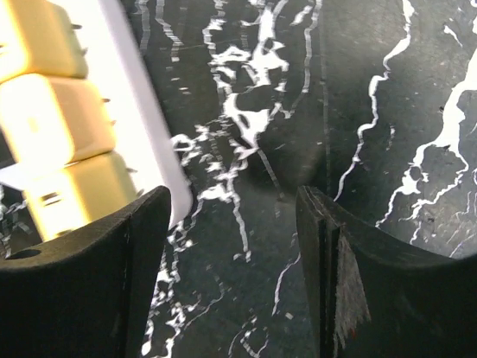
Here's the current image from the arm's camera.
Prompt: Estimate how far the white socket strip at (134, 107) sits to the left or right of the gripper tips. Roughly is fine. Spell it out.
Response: left six centimetres

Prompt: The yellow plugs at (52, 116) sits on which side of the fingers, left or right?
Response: left

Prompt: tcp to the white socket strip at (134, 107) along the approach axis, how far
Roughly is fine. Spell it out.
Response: six centimetres

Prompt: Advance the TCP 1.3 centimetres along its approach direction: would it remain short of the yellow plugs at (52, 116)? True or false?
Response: true

